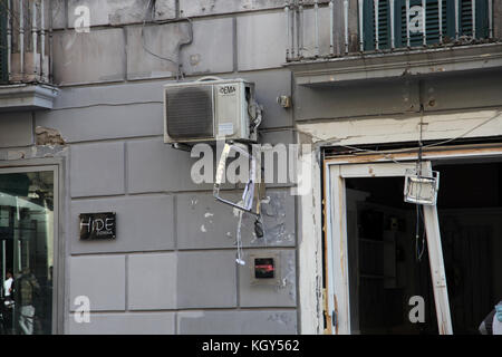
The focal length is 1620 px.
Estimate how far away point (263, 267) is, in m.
14.336
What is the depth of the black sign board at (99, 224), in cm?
1539.1
